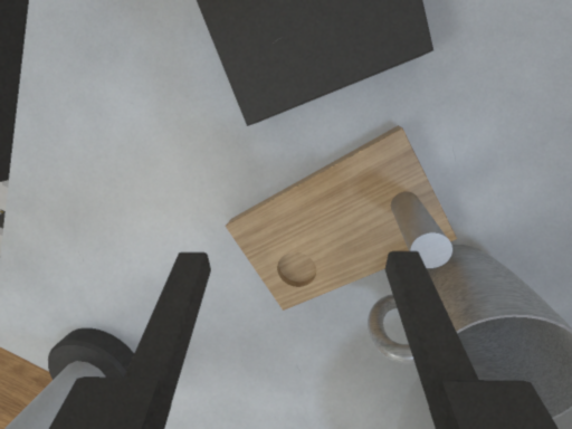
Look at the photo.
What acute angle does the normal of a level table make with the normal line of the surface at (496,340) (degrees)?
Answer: 85 deg.
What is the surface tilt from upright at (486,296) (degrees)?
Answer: 1 deg.
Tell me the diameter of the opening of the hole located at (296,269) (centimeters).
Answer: 3cm.
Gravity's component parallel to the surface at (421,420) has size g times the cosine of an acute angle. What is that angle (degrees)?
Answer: 13 deg.
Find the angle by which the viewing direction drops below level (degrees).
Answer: 67 deg.
